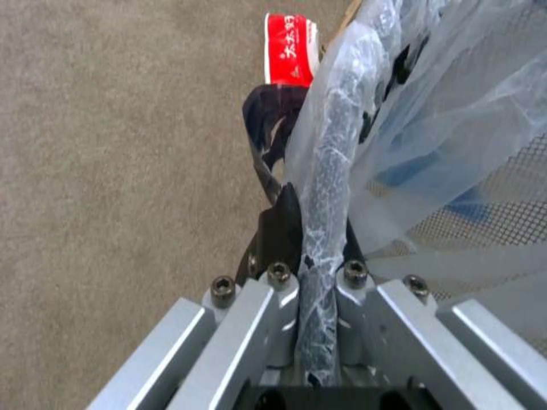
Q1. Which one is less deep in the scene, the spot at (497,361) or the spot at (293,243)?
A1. The spot at (497,361).

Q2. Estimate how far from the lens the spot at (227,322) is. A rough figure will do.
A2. 76 millimeters.

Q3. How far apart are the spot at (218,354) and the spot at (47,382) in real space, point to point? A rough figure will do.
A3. 376 millimeters.

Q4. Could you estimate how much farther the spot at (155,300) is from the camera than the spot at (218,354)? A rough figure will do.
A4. 298 millimeters.

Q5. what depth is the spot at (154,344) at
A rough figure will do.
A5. 72 millimeters.

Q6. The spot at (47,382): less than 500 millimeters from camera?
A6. Yes.

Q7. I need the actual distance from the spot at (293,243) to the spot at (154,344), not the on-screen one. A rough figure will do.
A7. 57 millimeters.

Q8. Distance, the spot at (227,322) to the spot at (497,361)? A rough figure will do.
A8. 68 millimeters.

